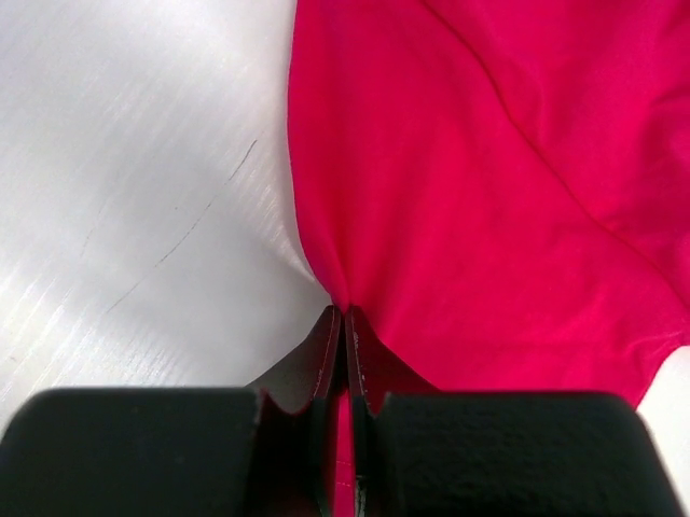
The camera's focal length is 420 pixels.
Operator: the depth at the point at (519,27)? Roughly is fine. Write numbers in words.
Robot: fifteen centimetres
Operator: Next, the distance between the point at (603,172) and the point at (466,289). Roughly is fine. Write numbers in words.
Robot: seven centimetres
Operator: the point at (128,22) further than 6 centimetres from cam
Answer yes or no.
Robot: yes
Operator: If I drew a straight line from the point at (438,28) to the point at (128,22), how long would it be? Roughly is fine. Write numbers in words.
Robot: ten centimetres
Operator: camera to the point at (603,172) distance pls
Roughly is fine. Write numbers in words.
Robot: sixteen centimetres
